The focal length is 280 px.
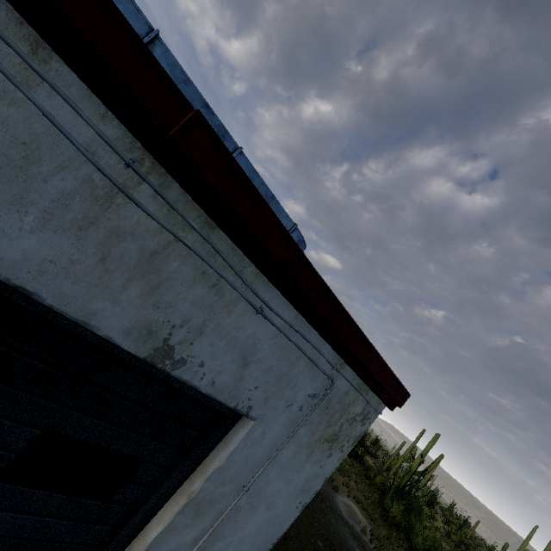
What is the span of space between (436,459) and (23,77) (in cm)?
3268

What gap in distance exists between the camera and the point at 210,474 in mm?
1991

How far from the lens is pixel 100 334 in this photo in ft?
4.44

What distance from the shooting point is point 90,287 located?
1272mm

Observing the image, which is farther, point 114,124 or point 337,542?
point 337,542

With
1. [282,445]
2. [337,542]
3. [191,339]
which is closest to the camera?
[191,339]

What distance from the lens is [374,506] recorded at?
1902 cm

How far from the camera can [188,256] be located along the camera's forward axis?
4.74 feet

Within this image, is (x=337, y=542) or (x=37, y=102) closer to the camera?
(x=37, y=102)

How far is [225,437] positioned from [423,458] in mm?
30551

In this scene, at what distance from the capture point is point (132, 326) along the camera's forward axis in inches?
55.7

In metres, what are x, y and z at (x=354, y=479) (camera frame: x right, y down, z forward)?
(6.34, 16.39, 22.17)

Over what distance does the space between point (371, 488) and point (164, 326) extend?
98.1ft

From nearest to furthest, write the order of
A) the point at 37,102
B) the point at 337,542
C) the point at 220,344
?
the point at 37,102 → the point at 220,344 → the point at 337,542

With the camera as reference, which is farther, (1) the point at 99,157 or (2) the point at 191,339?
(2) the point at 191,339

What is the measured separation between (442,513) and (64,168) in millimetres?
99051

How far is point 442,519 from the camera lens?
183ft

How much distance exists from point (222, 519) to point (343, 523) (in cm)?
1425

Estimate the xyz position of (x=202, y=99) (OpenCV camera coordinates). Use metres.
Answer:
(-0.62, -1.49, 2.34)

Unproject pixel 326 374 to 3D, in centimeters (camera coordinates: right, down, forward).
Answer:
(42, 80, 224)

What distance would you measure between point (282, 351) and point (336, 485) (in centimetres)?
1785

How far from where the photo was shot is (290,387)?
2.12m

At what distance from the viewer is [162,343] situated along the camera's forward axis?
152cm
